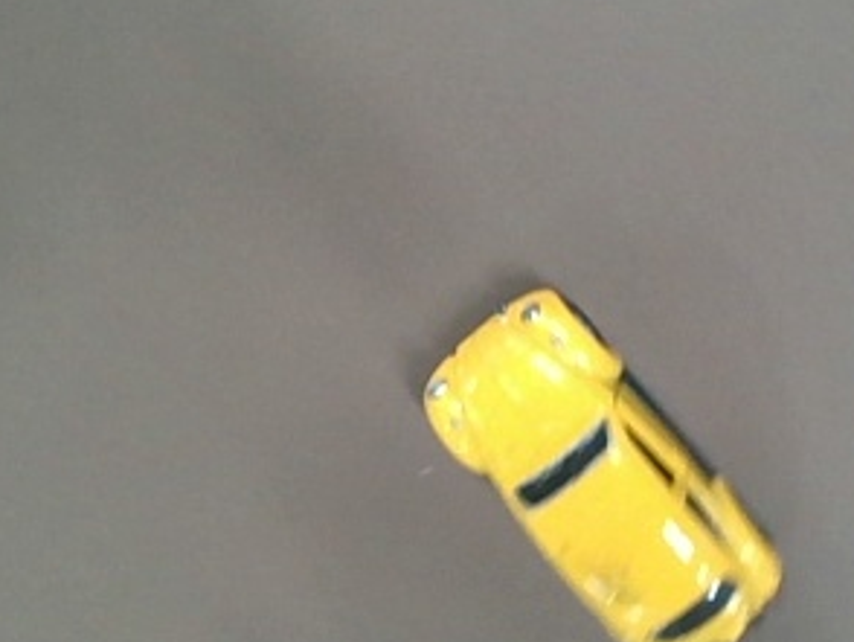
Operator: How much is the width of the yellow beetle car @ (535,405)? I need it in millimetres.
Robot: About 46 millimetres.
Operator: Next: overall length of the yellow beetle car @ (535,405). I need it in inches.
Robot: About 4.0 inches.
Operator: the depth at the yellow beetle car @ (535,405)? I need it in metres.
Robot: About 0.273 metres.
